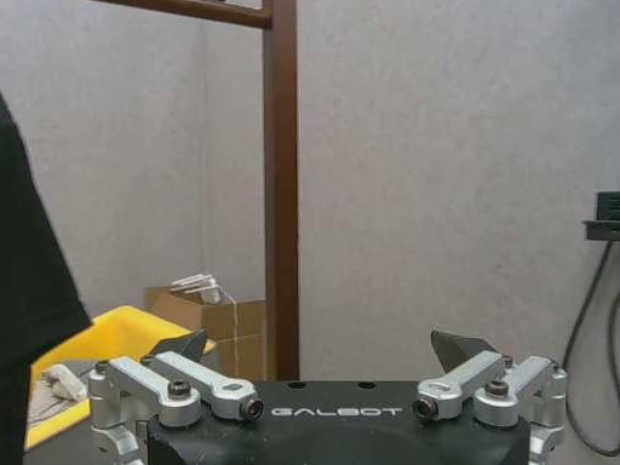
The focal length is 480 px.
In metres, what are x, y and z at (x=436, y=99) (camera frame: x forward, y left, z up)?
(1.254, -0.333, 0.350)

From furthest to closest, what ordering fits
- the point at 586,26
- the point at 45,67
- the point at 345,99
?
the point at 45,67 → the point at 345,99 → the point at 586,26

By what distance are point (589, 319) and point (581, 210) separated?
10.10 inches

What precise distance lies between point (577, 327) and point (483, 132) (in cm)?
52.0

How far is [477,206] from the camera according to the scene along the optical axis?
122.1cm

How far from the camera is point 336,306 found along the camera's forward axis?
1402 mm

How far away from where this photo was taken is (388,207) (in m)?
1.32

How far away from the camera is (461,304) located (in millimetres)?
1246

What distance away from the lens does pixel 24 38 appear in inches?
76.31

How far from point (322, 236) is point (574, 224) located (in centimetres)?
65.2

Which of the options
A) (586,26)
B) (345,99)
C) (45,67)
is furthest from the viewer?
(45,67)

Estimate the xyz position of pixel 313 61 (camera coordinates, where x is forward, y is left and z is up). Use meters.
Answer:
(1.409, -0.009, 0.511)

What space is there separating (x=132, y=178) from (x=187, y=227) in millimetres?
370

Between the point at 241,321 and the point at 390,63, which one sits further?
the point at 241,321

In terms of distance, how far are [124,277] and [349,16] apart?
159.8 centimetres

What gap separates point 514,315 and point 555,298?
0.10m

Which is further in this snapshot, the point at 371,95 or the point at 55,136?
the point at 55,136

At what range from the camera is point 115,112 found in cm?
219.5

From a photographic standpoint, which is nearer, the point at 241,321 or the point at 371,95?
the point at 371,95

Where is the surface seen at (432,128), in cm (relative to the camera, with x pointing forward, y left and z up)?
(126.0, -32.5, 27.4)

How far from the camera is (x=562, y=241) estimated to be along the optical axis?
1.14 m

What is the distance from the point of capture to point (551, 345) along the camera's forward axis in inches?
45.61

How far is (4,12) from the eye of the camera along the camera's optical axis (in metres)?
1.89
